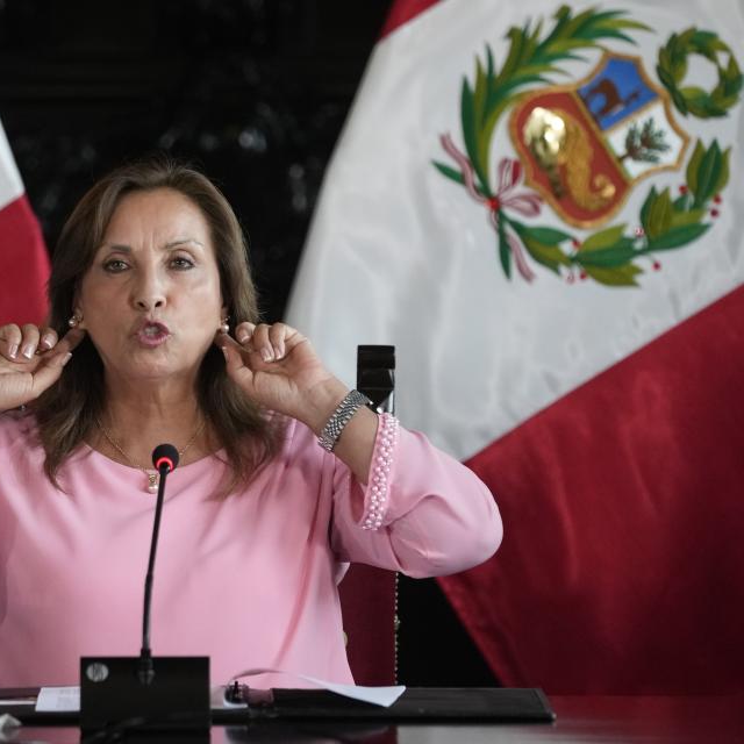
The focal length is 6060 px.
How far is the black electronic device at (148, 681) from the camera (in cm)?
609.7
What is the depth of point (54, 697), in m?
6.234
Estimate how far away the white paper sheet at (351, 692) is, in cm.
622.8
